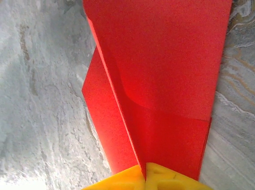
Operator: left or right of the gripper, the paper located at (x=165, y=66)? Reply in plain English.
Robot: Relative to the end effector, the paper located at (x=165, y=66) falls on the right.
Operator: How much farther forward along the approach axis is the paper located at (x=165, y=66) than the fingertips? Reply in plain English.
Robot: Looking down the gripper's axis, the fingertips are behind the paper located at (x=165, y=66) by 27 millimetres.
